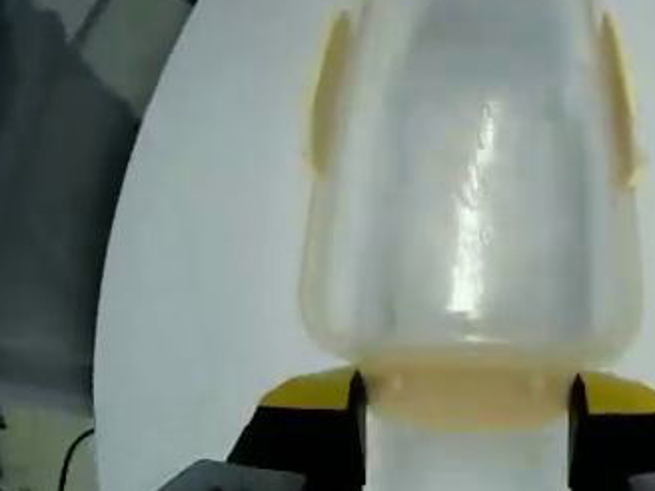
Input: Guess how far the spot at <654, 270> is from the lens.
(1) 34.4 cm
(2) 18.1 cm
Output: (2)
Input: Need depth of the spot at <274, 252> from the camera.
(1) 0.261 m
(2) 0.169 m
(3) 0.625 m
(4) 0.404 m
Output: (1)
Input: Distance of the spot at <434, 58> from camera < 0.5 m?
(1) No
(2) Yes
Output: (2)
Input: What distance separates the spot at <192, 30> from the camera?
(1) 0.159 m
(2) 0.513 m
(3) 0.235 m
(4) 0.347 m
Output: (4)
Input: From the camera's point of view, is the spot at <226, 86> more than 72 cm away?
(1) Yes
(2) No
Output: (2)
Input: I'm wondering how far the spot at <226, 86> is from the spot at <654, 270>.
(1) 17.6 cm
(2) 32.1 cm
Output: (2)
